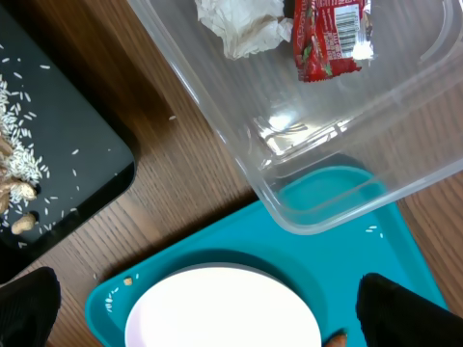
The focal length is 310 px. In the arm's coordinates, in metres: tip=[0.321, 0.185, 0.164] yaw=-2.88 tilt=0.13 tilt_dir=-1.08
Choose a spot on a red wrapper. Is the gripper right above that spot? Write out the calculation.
Red wrapper: at (329, 30)
Going straight down, the gripper lands at: (214, 147)
Error right in the picture ≈ 0.074 m
Error up in the picture ≈ 0.087 m
Picture right, in the arm's axes = (cos(yaw), sin(yaw)) = (cos(-2.88), sin(-2.88)) = (-0.966, -0.259)
Picture up, in the arm's axes = (-sin(yaw), cos(yaw)) = (0.259, -0.966)
Move = error right × picture right + error up × picture up = 0.074 × (-0.966, -0.259) + 0.087 × (0.259, -0.966) = (-0.049, -0.103) m
Goal = tip + move = (0.321, 0.185) + (-0.049, -0.103) = (0.272, 0.082) m
Distance to move = √((-0.049)² + (-0.103)²) = 0.114 m
Lined up (within 0.02 m)? 0.114 ≥ 0.02, so no
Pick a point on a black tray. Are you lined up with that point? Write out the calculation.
Black tray: at (74, 124)
Going straight down, the gripper lands at: (214, 147)
Error right in the picture ≈ -0.113 m
Error up in the picture ≈ 0.018 m
Picture right, in the arm's axes = (cos(yaw), sin(yaw)) = (cos(-2.88), sin(-2.88)) = (-0.966, -0.259)
Picture up, in the arm's axes = (-sin(yaw), cos(yaw)) = (0.259, -0.966)
Move = error right × picture right + error up × picture up = -0.113 × (-0.966, -0.259) + 0.018 × (0.259, -0.966) = (0.114, 0.012) m
Goal = tip + move = (0.321, 0.185) + (0.114, 0.012) = (0.435, 0.197) m
Distance to move = √(0.114² + 0.012²) = 0.115 m
Lined up (within 0.02 m)? 0.115 ≥ 0.02, so no
